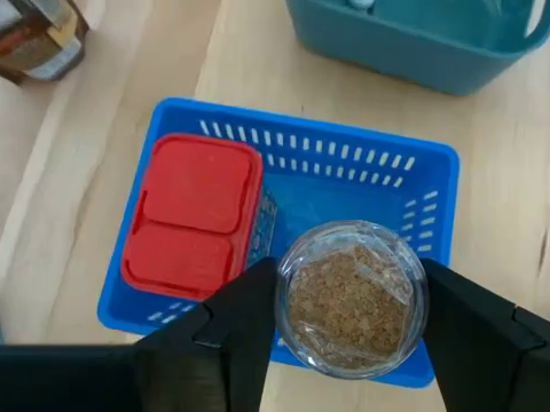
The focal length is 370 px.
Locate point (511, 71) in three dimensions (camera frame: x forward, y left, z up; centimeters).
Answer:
(23.7, -16.1, 9.2)

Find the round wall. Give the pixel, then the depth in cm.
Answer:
(288, 300), 9.2 cm

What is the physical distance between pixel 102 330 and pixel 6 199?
10.6 cm

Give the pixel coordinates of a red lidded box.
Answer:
[189, 215]

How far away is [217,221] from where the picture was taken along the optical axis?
0.147 metres

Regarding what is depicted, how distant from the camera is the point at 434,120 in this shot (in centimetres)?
23.6

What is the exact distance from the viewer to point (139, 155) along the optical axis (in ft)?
0.818

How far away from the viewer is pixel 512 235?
216 mm

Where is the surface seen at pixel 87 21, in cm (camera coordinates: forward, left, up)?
(27.4, 13.1, 13.1)

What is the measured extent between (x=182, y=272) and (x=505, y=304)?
0.110m

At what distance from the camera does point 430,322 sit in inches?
3.44

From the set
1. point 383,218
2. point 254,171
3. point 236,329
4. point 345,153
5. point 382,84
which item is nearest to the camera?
point 236,329

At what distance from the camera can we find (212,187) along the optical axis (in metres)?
0.150

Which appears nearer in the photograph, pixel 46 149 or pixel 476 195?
pixel 476 195

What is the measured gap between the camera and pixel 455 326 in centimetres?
7.5

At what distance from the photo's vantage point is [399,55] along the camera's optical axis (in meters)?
0.209

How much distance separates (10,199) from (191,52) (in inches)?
5.95

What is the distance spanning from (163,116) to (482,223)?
0.638 ft

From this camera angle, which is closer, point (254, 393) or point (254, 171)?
point (254, 393)
